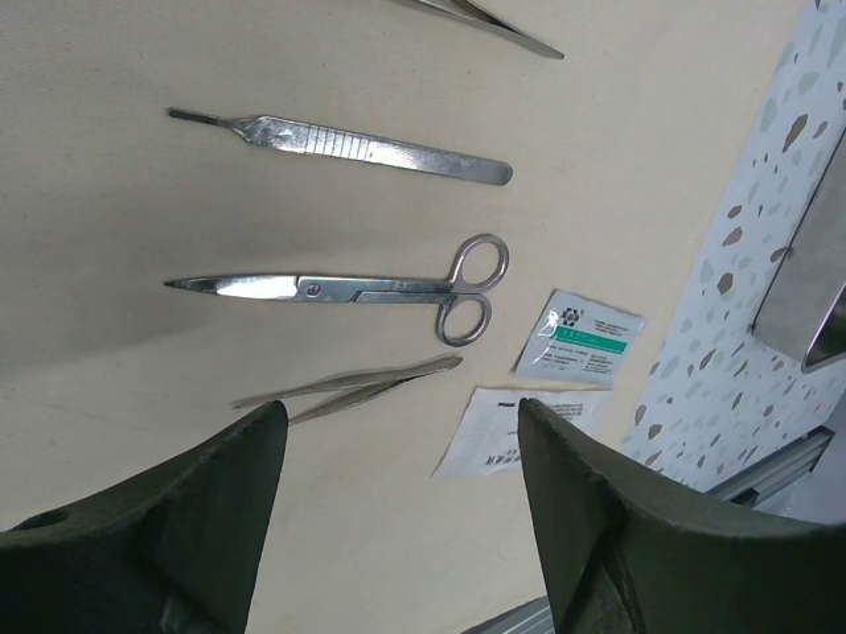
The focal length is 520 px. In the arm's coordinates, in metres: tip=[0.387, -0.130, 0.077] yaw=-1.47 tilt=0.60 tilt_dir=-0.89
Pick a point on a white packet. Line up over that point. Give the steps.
White packet: at (579, 340)
Where the gripper would land: (326, 315)
Error right in the picture ≈ 0.140 m
Error up in the picture ≈ -0.052 m
Picture right, in the arm's axes = (cos(yaw), sin(yaw)) = (cos(-1.47), sin(-1.47)) = (0.101, -0.995)
Picture up, in the arm's axes = (-sin(yaw), cos(yaw)) = (0.995, 0.101)
Move = error right × picture right + error up × picture up = 0.140 × (0.101, -0.995) + (-0.052) × (0.995, 0.101) = (-0.038, -0.145) m
Target = tip + move = (0.387, -0.130) + (-0.038, -0.145) = (0.349, -0.275) m
Length of the move = √((-0.038)² + (-0.145)²) = 0.150 m
Lined up already (within 0.02 m)? 0.150 ≥ 0.02, so no
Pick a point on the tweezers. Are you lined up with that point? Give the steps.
Tweezers: at (372, 383)
Where the gripper would land: (326, 315)
Error right in the picture ≈ 0.017 m
Error up in the picture ≈ -0.037 m
Picture right, in the arm's axes = (cos(yaw), sin(yaw)) = (cos(-1.47), sin(-1.47)) = (0.101, -0.995)
Picture up, in the arm's axes = (-sin(yaw), cos(yaw)) = (0.995, 0.101)
Move = error right × picture right + error up × picture up = 0.017 × (0.101, -0.995) + (-0.037) × (0.995, 0.101) = (-0.035, -0.021) m
Target = tip + move = (0.387, -0.130) + (-0.035, -0.021) = (0.352, -0.151) m
Length of the move = √((-0.035)² + (-0.021)²) = 0.041 m
Lined up (within 0.02 m)? 0.041 ≥ 0.02, so no
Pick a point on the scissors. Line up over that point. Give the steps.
Scissors: at (278, 287)
Where the gripper would land: (326, 315)
Error right in the picture ≈ -0.016 m
Error up in the picture ≈ 0.017 m
Picture right, in the arm's axes = (cos(yaw), sin(yaw)) = (cos(-1.47), sin(-1.47)) = (0.101, -0.995)
Picture up, in the arm's axes = (-sin(yaw), cos(yaw)) = (0.995, 0.101)
Move = error right × picture right + error up × picture up = -0.016 × (0.101, -0.995) + 0.017 × (0.995, 0.101) = (0.015, 0.018) m
Target = tip + move = (0.387, -0.130) + (0.015, 0.018) = (0.402, -0.112) m
Length of the move = √(0.015² + 0.018²) = 0.023 m
Lined up already (within 0.02 m)? 0.023 ≥ 0.02, so no
